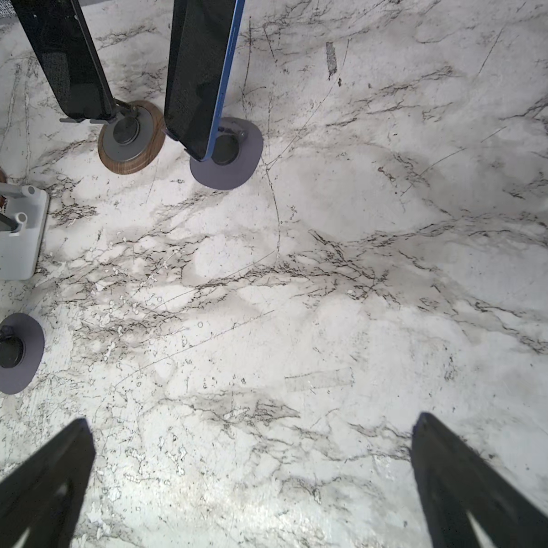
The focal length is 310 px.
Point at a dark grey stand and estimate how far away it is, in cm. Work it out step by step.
Position in the image: (225, 172)
Endpoints: (206, 186), (254, 124)
Apparent span = √((254 − 206)² + (186 − 124)²) = 78 px
Physical span ≈ 8.3 cm
Depth = focal length × physical span / apparent span = 310 × 8.3 / 78 = 33.0 cm
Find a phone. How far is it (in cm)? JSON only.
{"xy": [207, 21], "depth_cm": 21.9}
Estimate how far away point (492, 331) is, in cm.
23.7
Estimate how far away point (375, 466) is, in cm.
23.8
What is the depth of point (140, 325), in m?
0.32
